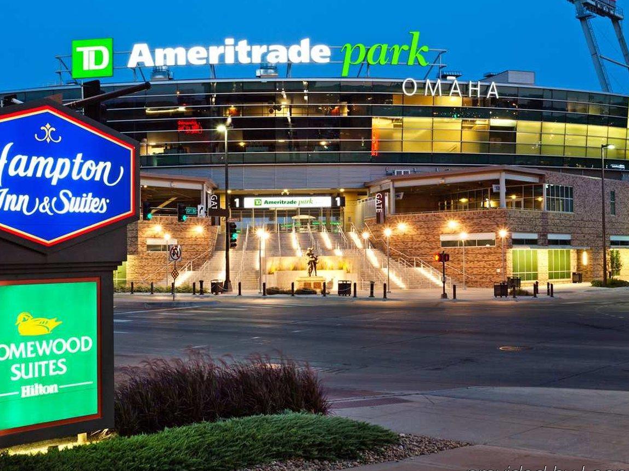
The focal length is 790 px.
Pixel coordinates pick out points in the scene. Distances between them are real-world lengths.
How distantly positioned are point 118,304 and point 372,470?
35.0m

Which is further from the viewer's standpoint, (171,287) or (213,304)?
(171,287)

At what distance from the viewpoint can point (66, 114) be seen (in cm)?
754

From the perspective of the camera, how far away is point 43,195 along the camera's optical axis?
726 cm

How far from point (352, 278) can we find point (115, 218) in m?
49.2

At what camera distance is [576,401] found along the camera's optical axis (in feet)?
39.3

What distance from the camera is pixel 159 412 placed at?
8.61 meters

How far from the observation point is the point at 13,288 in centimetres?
694

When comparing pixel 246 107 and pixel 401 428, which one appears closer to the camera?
pixel 401 428

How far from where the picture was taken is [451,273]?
59.1 metres

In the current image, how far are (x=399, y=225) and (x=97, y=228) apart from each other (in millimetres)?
55889

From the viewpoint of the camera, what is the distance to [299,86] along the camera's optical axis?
252ft

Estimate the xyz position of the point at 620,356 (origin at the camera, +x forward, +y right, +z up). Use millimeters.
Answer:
(18239, 6944, -2745)

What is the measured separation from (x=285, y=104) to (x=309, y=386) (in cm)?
6875

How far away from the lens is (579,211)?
213 feet

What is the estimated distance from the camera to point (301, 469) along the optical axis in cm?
738

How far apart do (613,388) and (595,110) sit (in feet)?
239

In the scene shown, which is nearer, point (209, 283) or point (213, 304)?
point (213, 304)

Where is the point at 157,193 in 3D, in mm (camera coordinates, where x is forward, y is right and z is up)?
(72174, -14524, 3872)

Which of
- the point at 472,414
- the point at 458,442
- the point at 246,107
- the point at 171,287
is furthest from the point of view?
the point at 246,107

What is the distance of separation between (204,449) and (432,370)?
9734 millimetres

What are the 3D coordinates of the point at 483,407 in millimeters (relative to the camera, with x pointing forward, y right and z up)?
(11480, 2427, -2474)

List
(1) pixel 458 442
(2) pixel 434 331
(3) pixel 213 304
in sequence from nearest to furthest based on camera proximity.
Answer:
1. (1) pixel 458 442
2. (2) pixel 434 331
3. (3) pixel 213 304
